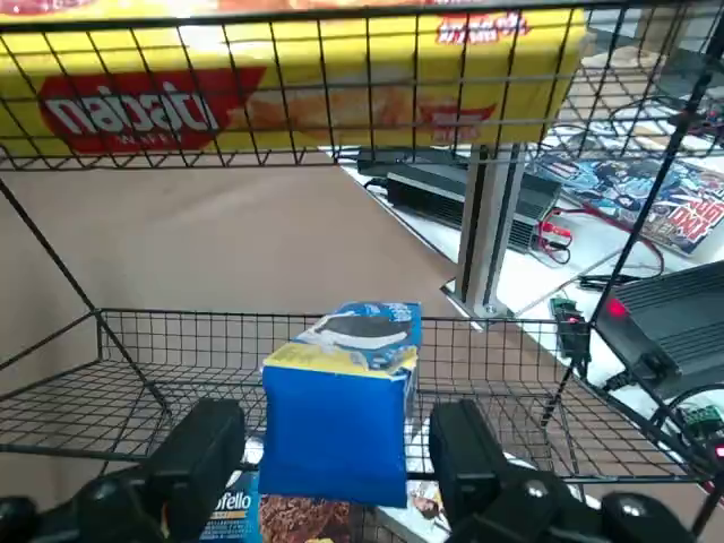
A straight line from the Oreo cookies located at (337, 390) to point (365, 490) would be 39 millimetres long.
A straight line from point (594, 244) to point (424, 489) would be 449 millimetres long.
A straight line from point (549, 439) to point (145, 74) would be 442 millimetres long.
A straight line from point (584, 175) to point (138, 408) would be 736 millimetres long.
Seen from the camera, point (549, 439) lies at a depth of 424 millimetres.
